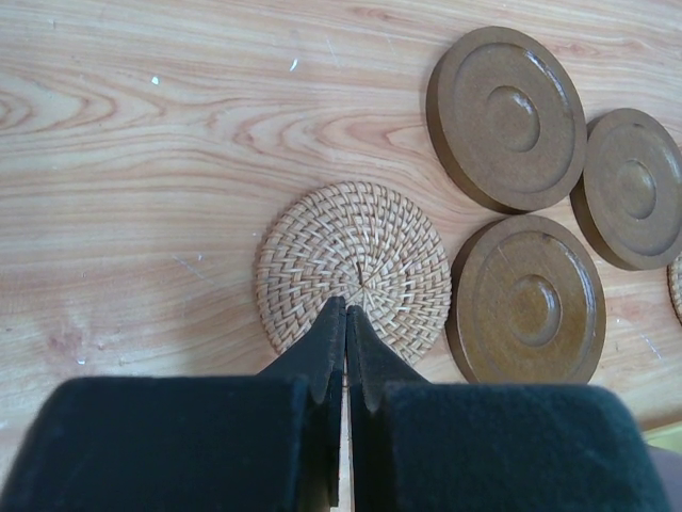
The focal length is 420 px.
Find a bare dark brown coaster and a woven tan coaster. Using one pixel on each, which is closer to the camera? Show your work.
Bare dark brown coaster: pixel (626, 197), depth ≈ 27.4 cm
Woven tan coaster: pixel (354, 240), depth ≈ 20.2 cm
Comparison: 20.2 < 27.4
Closer: woven tan coaster
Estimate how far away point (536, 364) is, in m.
0.229
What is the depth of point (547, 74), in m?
0.253
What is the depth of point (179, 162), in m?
0.178
